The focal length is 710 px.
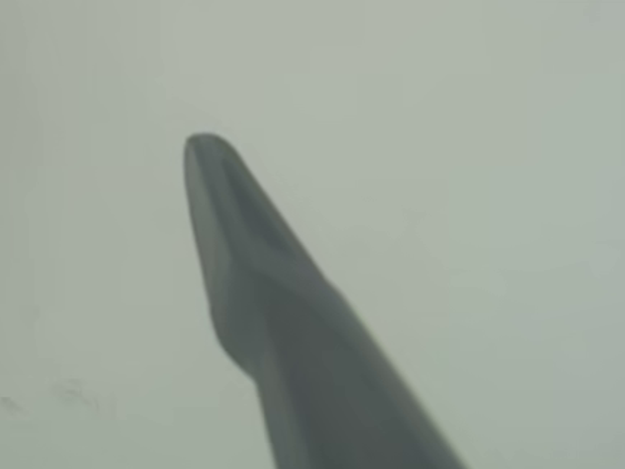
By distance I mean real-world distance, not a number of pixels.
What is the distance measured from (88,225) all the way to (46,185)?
0.07 m

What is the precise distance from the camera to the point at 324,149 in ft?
2.46

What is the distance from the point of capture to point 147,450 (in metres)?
1.07

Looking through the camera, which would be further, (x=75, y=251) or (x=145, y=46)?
(x=75, y=251)

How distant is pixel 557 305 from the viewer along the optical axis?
1.01 metres

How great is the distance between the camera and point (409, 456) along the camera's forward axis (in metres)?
0.07

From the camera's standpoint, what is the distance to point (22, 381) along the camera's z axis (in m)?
0.91

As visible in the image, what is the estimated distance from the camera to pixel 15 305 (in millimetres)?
803

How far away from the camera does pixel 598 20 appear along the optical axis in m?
0.73

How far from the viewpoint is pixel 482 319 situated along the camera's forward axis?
1004 mm

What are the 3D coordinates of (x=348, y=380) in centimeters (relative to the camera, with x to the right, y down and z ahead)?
(0.3, 1.4, 7.6)

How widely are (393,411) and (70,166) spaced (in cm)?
65.9

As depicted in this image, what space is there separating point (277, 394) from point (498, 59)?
0.69 m

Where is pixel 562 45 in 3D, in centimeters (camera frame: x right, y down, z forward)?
(22.4, -17.7, 73.4)

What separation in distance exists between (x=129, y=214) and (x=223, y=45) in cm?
22.1

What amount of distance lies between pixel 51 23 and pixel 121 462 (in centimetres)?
73.5

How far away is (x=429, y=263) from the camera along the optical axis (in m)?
0.91

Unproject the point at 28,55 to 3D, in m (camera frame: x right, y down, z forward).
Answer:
(-0.245, -0.155, 0.583)

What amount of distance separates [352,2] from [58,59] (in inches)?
10.45
